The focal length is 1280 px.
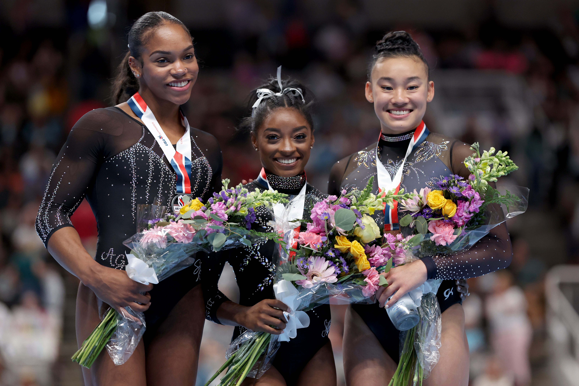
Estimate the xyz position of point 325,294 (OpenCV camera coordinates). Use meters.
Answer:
(0.12, 0.35, 4.48)

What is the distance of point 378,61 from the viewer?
5.26m

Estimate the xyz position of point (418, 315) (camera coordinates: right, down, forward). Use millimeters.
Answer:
(459, 436, 4559)

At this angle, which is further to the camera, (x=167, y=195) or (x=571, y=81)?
(x=571, y=81)

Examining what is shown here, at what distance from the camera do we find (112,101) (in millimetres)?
5348

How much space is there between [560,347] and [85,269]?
915 cm

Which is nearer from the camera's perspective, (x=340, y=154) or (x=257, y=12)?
(x=340, y=154)

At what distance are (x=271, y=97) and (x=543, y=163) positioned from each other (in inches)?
447

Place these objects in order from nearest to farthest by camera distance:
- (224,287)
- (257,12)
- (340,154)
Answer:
(224,287) → (340,154) → (257,12)

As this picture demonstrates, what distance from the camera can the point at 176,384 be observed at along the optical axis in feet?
15.0

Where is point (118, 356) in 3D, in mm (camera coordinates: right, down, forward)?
(-581, 555, 4359)

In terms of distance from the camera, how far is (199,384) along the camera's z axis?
1128cm

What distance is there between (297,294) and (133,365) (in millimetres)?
618

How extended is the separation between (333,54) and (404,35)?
508 inches

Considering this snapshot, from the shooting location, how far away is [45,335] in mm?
12227

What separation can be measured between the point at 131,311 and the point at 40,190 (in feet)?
35.1

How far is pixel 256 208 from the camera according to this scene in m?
4.98

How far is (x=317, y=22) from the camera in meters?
19.3

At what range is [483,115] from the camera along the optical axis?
54.1 ft

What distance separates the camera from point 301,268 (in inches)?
172

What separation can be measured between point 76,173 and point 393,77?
4.46ft

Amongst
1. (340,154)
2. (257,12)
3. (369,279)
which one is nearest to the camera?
(369,279)
